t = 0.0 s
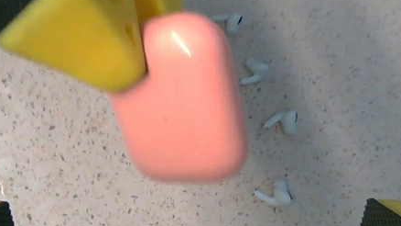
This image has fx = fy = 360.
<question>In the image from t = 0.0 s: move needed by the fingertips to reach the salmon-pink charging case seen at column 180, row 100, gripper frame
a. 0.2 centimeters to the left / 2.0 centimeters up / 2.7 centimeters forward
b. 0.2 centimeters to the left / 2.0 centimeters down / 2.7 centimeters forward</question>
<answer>a. 0.2 centimeters to the left / 2.0 centimeters up / 2.7 centimeters forward</answer>
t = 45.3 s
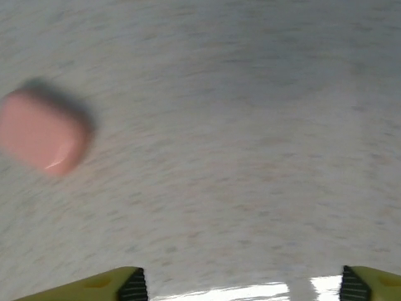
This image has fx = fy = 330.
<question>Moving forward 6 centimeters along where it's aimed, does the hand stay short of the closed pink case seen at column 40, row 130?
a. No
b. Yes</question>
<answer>b. Yes</answer>
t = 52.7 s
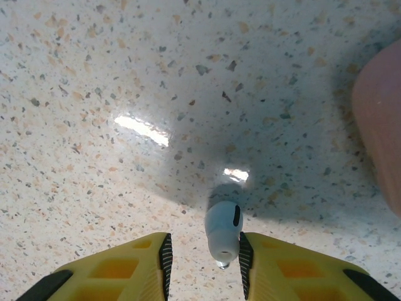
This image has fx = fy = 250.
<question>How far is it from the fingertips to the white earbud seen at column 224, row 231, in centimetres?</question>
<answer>0.9 centimeters</answer>
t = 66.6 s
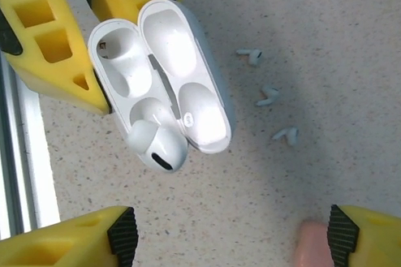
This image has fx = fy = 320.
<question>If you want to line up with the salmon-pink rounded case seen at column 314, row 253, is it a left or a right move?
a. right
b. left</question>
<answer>a. right</answer>
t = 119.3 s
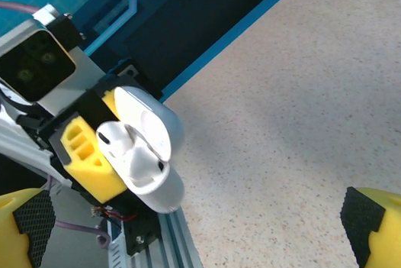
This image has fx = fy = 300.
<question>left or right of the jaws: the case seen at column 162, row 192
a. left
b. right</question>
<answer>a. left</answer>
